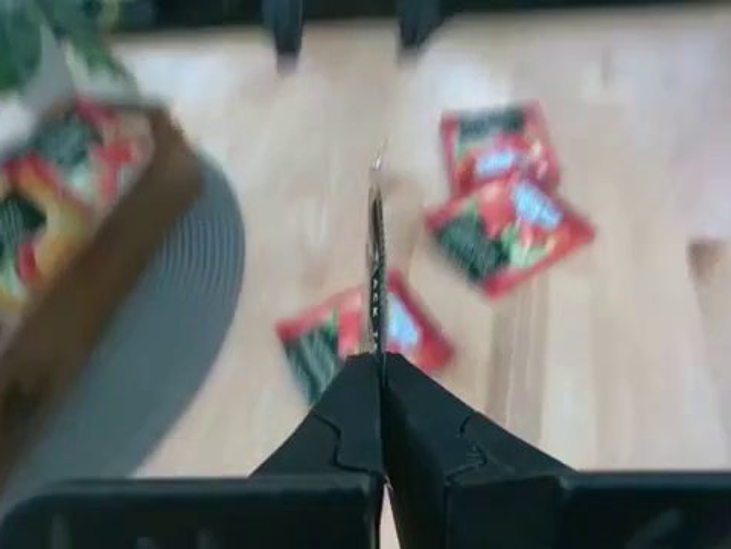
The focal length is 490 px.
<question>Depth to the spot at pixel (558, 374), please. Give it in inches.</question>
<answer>The camera is 9.3 inches from the spot at pixel (558, 374).</answer>
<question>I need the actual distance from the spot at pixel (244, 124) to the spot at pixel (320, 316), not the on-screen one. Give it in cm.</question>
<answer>Just about 20.6 centimetres.</answer>
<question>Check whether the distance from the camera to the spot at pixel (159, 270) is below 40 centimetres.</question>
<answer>yes</answer>
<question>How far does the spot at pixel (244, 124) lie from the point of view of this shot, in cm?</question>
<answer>Depth: 39.4 centimetres.</answer>
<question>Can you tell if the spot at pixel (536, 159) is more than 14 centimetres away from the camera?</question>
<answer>yes</answer>
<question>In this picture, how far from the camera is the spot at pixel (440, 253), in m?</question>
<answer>The camera is 0.287 metres from the spot at pixel (440, 253).</answer>
